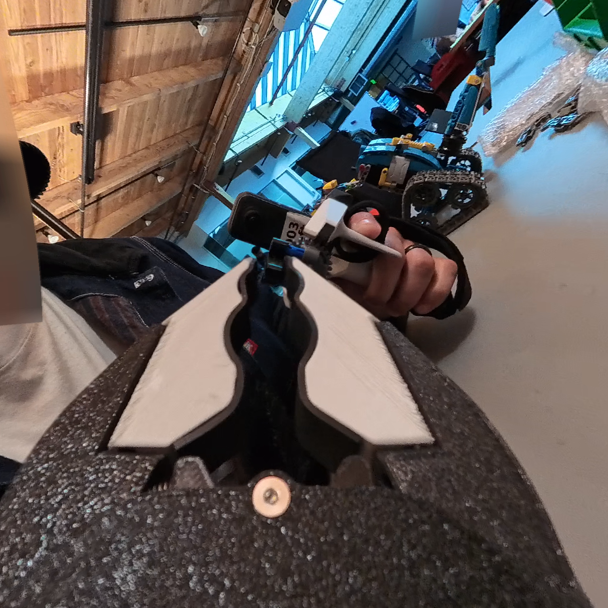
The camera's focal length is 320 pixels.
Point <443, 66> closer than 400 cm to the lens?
Yes.

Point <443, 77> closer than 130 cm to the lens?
No.

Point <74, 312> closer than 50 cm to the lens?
Yes.

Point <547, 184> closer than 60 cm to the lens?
Yes.

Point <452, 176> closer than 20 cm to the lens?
No.

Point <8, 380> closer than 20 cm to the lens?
No.

